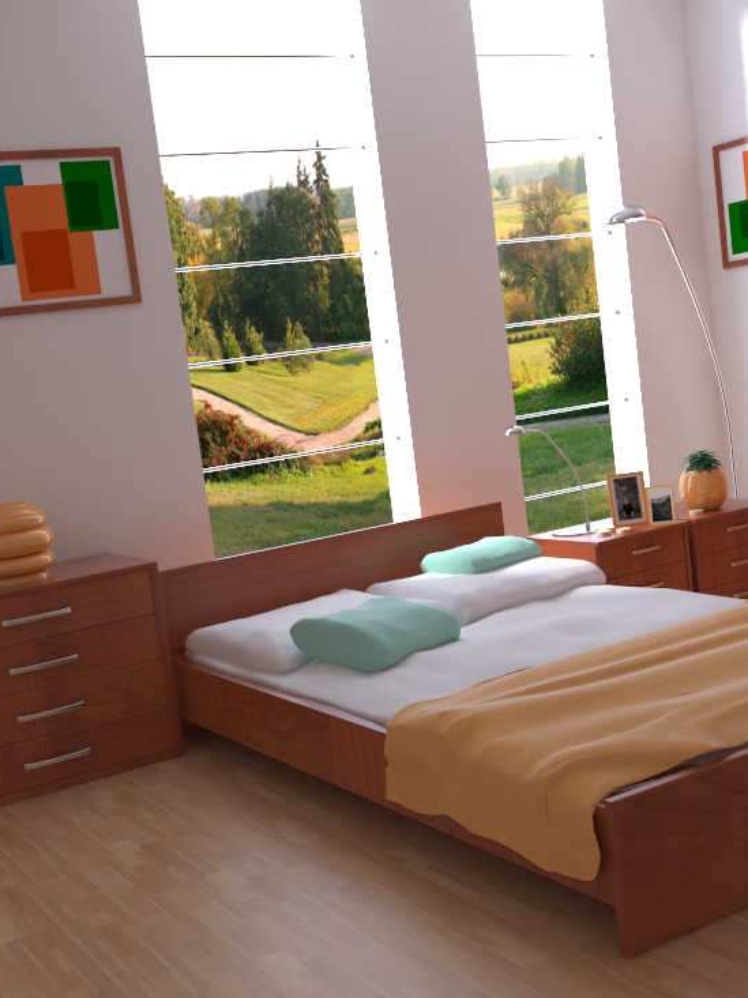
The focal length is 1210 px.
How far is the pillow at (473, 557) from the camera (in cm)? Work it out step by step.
Endpoints: (423, 573), (533, 541)
Actual size ≈ 39.5 cm
Size in pixels = √((533 − 423)² + (573 − 541)²) = 115 px
Depth = focal length × actual size / size in pixels = 1210 × 39.5 / 115 = 415.6 cm
